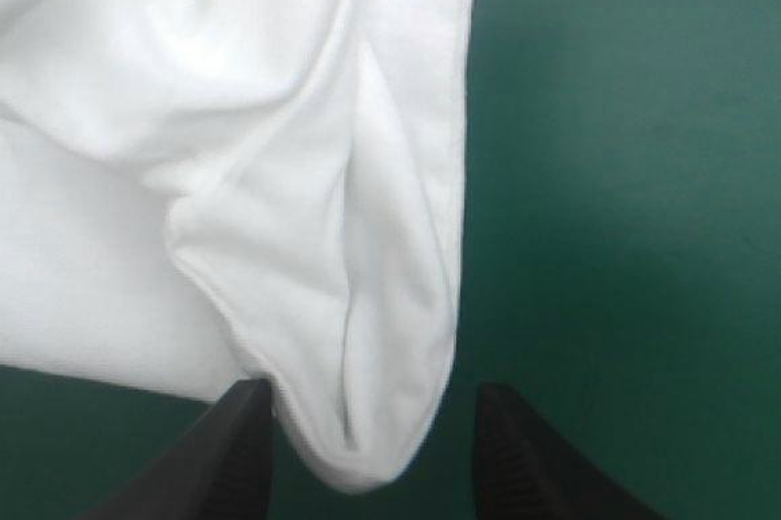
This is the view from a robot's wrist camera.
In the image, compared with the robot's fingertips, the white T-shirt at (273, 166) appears higher.
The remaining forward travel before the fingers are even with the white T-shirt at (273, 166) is 1.2 cm.
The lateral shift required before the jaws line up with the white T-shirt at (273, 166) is 1.8 cm left.
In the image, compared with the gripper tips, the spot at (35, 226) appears higher.
